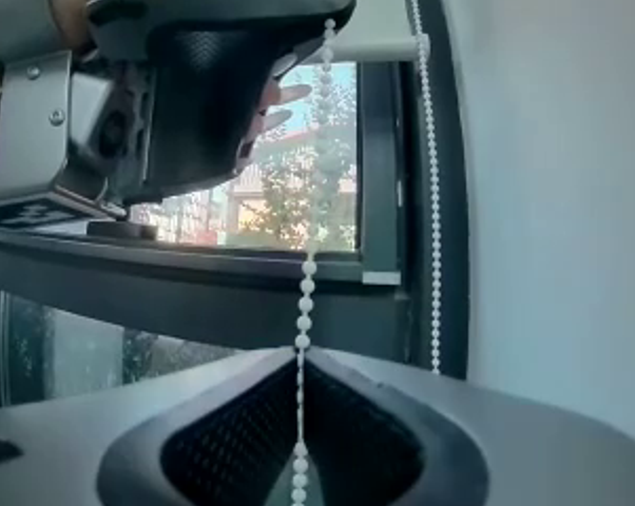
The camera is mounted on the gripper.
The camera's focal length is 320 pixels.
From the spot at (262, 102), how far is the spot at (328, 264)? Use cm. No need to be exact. roughly 17 cm
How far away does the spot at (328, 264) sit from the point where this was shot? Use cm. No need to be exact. roughly 28 cm
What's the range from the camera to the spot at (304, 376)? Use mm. roughly 105 mm
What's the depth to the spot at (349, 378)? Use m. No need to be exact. roughly 0.09 m
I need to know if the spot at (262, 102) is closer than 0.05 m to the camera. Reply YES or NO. NO
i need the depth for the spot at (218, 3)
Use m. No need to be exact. roughly 0.09 m
